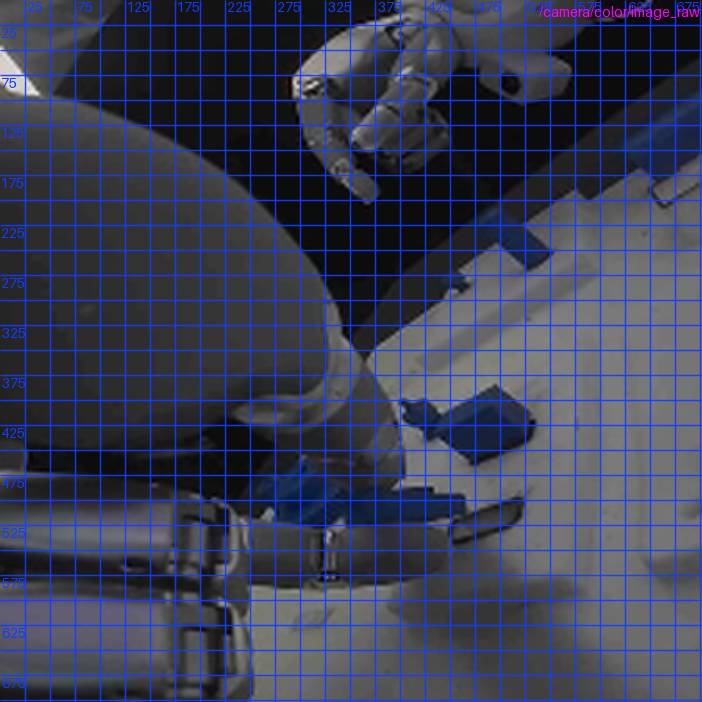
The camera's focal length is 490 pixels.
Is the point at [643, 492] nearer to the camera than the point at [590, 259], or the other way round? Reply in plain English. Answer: When the point at [590, 259] and the point at [643, 492] are compared by distance to the camera, the closer is the point at [643, 492].
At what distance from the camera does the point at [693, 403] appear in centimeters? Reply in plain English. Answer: From the lens, the point at [693, 403] is about 11.1 cm away.
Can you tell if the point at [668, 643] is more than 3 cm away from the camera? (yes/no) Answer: yes
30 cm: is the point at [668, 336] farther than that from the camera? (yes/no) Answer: no
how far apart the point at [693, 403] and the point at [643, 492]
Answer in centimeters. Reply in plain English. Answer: The distance separating the point at [693, 403] and the point at [643, 492] is roughly 2.7 cm.
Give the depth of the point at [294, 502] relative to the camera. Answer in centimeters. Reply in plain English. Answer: The camera is separated from the point at [294, 502] by 23.0 cm.
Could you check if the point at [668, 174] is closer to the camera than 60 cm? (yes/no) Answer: yes
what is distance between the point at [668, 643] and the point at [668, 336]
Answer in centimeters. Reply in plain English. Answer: The direct distance between the point at [668, 643] and the point at [668, 336] works out to 9.6 cm.
